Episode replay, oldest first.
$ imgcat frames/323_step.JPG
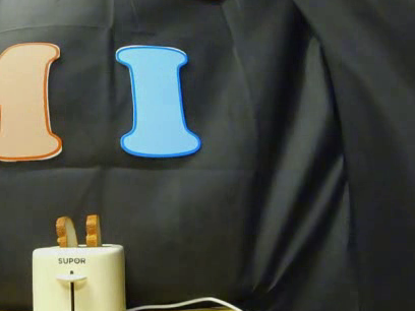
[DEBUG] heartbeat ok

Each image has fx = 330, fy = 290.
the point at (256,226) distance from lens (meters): 0.71
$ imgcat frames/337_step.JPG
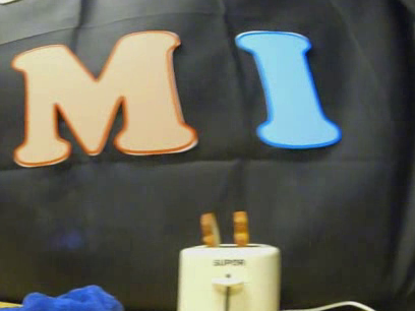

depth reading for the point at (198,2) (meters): 0.76
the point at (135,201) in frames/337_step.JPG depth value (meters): 0.64
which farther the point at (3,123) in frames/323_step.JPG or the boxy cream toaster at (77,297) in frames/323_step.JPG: point at (3,123) in frames/323_step.JPG
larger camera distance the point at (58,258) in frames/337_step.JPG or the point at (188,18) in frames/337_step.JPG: point at (188,18) in frames/337_step.JPG
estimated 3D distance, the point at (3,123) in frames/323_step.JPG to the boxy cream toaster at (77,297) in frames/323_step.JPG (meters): 0.47
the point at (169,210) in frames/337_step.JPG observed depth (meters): 0.64
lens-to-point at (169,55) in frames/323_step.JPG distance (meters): 0.79
